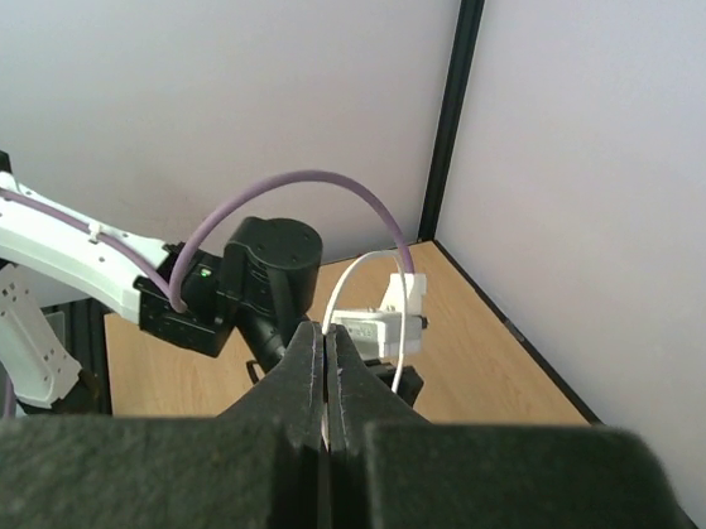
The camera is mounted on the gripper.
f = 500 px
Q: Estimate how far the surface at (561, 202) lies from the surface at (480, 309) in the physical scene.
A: approximately 27.9 cm
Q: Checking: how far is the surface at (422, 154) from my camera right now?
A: approximately 105.8 cm
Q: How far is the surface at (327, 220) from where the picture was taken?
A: approximately 106.3 cm
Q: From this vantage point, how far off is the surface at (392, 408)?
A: approximately 8.4 cm
